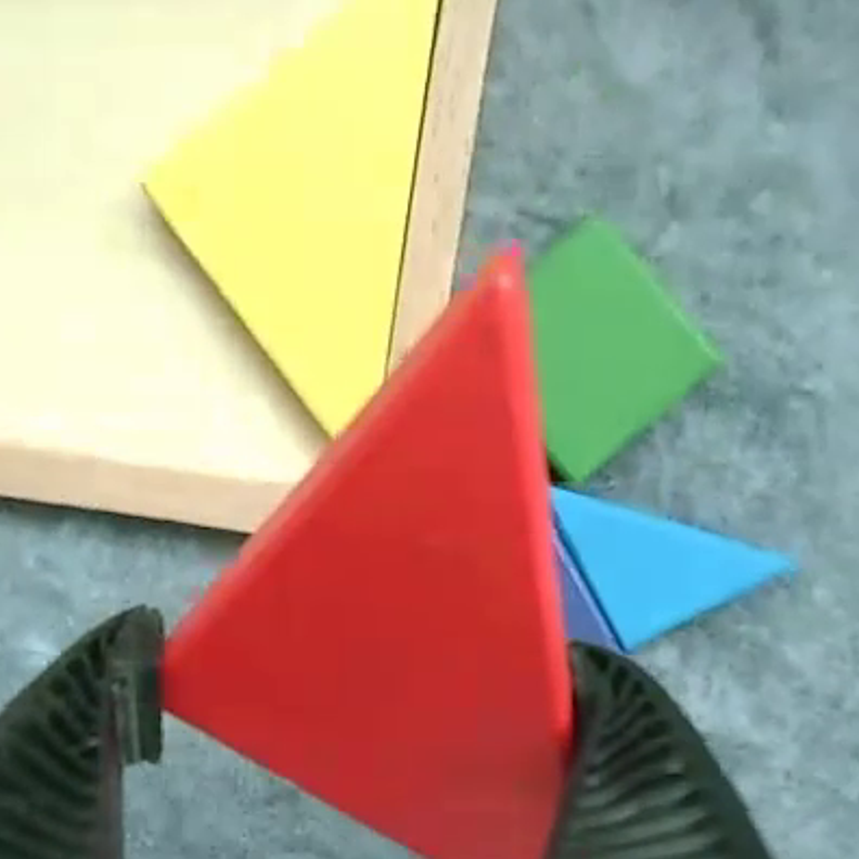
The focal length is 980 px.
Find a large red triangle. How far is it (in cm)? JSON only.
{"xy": [395, 573], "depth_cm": 10.2}
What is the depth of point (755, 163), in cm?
17.8
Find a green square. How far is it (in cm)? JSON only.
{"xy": [606, 343], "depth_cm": 17.4}
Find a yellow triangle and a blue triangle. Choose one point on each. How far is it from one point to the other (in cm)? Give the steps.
Yellow triangle: at (300, 185), depth ≈ 17.5 cm
Blue triangle: at (656, 565), depth ≈ 17.5 cm
Offset across the image ≈ 9.3 cm
Depth offset = 17.5 - 17.5 = 0.0 cm
Distance = √(offset across the image² + depth offset²) = √(9.3² + 0.0²) = 9.3 cm
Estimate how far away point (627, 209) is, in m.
0.18
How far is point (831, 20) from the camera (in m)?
0.17
